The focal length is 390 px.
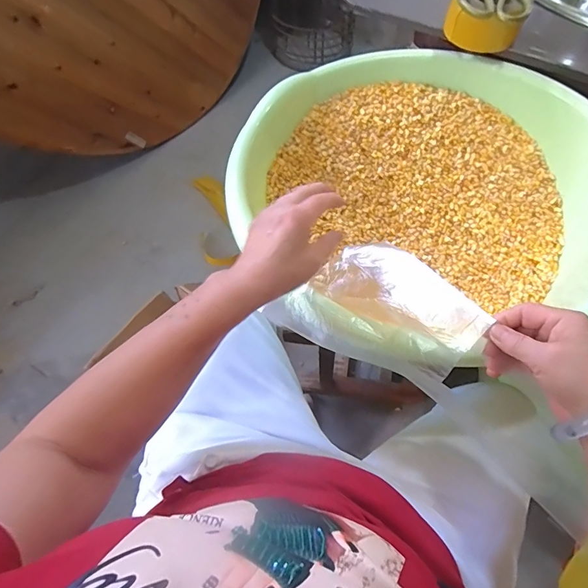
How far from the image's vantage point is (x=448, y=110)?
0.67 meters

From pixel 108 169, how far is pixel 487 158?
1.23 m

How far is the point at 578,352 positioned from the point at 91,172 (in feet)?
4.93

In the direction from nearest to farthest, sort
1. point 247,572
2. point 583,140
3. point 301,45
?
point 247,572, point 583,140, point 301,45

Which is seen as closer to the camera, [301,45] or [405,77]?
[405,77]

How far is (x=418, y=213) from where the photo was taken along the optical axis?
26.25 inches

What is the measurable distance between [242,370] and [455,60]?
2.068 feet

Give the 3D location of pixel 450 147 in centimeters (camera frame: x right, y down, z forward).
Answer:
(27.9, -25.9, 66.6)

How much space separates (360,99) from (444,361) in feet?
1.67

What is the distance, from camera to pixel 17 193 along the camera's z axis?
1.41 metres

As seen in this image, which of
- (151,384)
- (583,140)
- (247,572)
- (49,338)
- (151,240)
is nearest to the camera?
(247,572)

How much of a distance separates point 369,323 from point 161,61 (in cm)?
125.7

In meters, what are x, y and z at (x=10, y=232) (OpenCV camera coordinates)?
(-0.910, -0.198, 1.323)

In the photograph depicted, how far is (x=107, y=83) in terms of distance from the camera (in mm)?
1186

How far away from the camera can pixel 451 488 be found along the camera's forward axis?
414mm

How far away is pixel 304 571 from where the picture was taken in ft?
0.70

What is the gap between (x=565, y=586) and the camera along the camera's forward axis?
0.39m

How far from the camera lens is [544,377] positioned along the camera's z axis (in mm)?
277

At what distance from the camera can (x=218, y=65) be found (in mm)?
1431

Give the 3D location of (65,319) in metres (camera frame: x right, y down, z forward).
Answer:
(-0.620, 0.071, 1.110)

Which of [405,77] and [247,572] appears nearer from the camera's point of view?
[247,572]

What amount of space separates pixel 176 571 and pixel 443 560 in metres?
0.25

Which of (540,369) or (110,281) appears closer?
(540,369)
